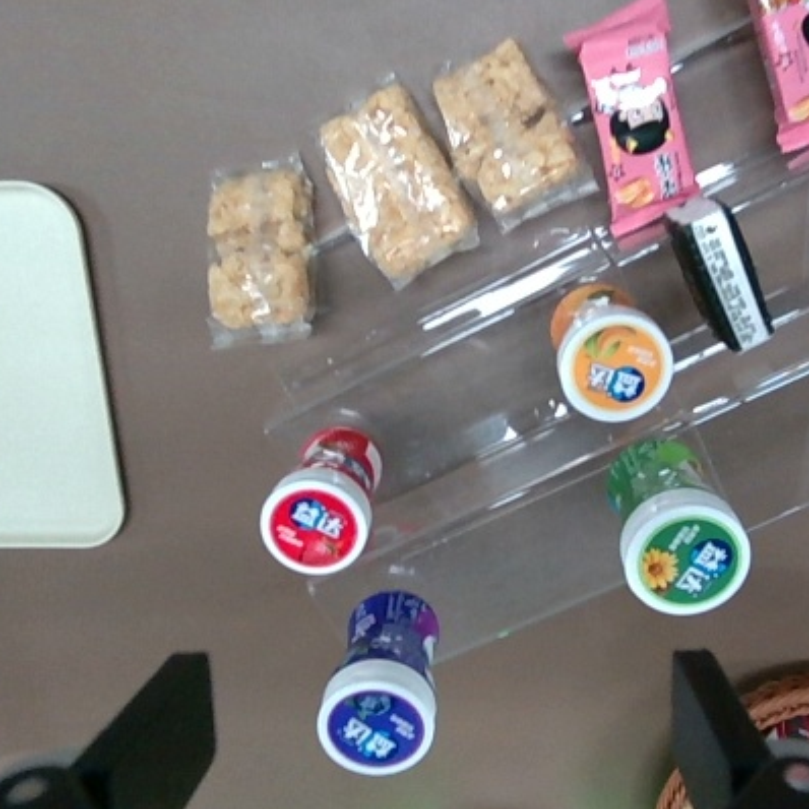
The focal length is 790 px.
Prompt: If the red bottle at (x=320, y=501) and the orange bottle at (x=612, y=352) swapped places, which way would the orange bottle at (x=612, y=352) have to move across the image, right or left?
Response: Left

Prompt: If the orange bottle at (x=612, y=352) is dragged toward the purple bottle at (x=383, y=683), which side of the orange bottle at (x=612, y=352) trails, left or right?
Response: Right

